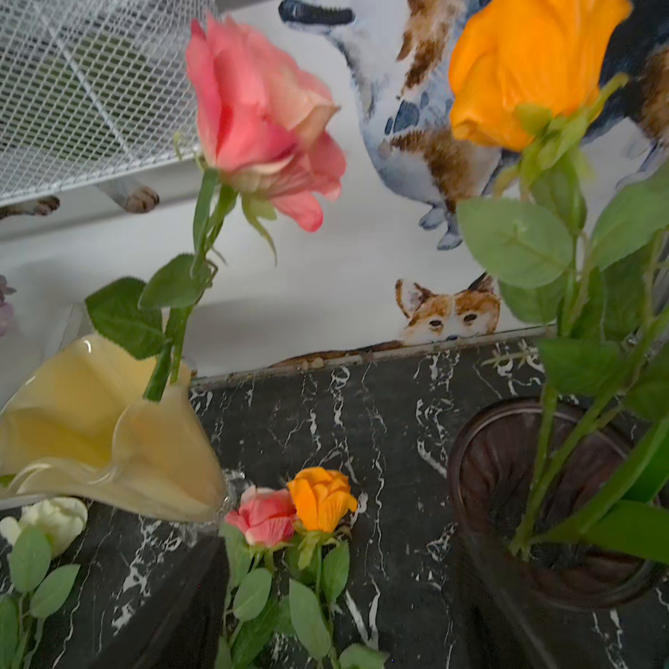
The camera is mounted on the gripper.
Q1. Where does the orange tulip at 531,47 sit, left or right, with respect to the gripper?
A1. Right

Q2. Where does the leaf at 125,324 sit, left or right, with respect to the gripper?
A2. Left

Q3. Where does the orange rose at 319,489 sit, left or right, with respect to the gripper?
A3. Left

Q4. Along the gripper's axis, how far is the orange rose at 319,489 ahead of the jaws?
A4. Around 0.214 meters

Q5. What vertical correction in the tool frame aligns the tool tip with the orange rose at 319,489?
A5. Down: 0.209 meters

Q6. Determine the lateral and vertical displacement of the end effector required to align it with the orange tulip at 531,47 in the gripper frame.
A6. Right: 0.069 meters and up: 0.118 meters

